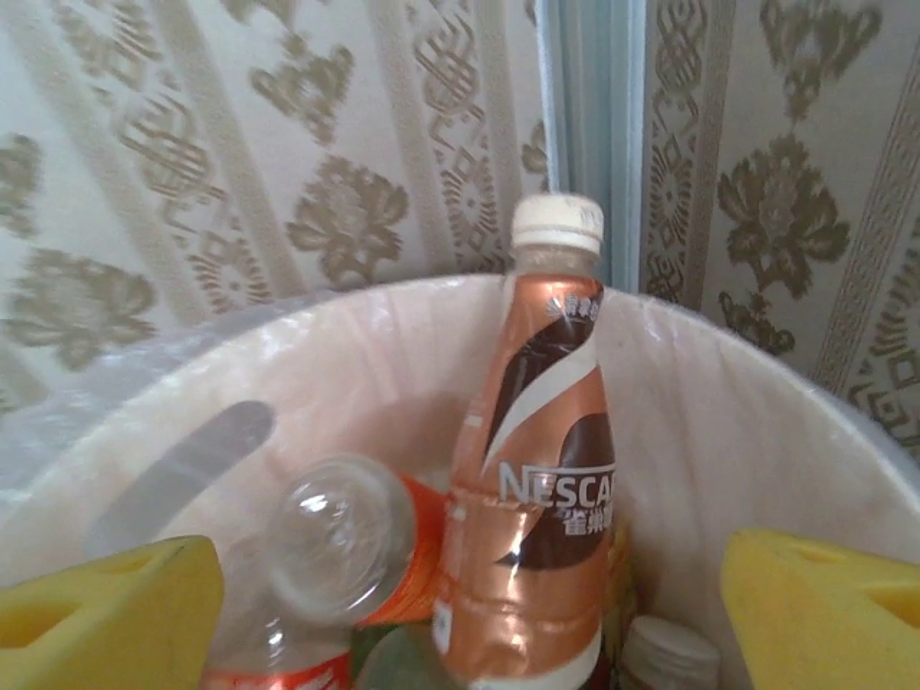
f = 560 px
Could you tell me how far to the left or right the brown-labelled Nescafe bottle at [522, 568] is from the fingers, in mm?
Right 16 millimeters.
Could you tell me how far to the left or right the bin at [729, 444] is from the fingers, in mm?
Right 90 millimeters.
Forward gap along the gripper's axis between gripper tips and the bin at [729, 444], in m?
0.088 meters.
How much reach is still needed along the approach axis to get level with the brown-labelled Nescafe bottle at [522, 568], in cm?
5.1 centimeters.
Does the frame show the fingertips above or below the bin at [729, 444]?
Below.
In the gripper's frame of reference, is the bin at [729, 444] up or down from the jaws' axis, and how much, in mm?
Down 40 millimeters.
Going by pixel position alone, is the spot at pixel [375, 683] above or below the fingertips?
Below.
